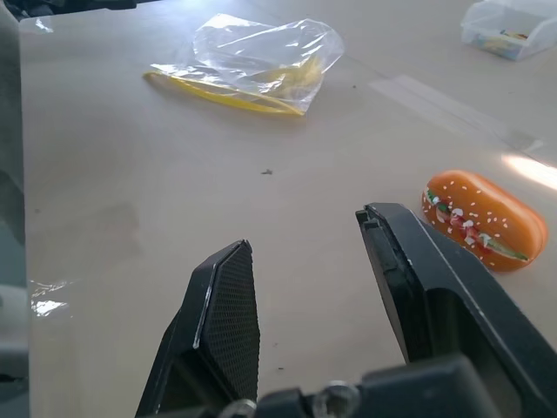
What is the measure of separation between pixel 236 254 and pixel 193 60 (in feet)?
1.194

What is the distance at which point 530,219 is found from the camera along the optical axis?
0.612ft

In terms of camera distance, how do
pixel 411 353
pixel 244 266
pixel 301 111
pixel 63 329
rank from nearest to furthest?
pixel 411 353 < pixel 244 266 < pixel 63 329 < pixel 301 111

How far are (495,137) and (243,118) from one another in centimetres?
22.8

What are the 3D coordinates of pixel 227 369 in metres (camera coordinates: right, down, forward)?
(-0.009, 0.032, 0.069)

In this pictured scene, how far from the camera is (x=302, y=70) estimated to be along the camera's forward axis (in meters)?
0.356

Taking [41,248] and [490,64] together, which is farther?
[490,64]

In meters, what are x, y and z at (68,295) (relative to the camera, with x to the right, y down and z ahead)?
(-0.115, 0.049, 0.191)

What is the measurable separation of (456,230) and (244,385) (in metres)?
0.180

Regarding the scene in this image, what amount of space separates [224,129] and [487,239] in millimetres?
222

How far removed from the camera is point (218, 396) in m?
0.067

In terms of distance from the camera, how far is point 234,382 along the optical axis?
0.070 metres

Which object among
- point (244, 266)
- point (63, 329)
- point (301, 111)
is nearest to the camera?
point (244, 266)

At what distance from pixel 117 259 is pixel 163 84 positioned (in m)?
0.219

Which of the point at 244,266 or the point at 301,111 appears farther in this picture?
the point at 301,111

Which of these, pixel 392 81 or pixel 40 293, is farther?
pixel 392 81

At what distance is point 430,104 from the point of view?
34.6cm

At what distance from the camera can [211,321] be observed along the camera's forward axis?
0.223 feet

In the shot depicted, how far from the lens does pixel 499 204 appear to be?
19.8 cm

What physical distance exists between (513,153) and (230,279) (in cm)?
29.6

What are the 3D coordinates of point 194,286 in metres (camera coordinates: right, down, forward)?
(-0.018, 0.018, 0.077)

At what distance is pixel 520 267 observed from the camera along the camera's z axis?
19.1 cm

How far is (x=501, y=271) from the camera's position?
0.199 meters
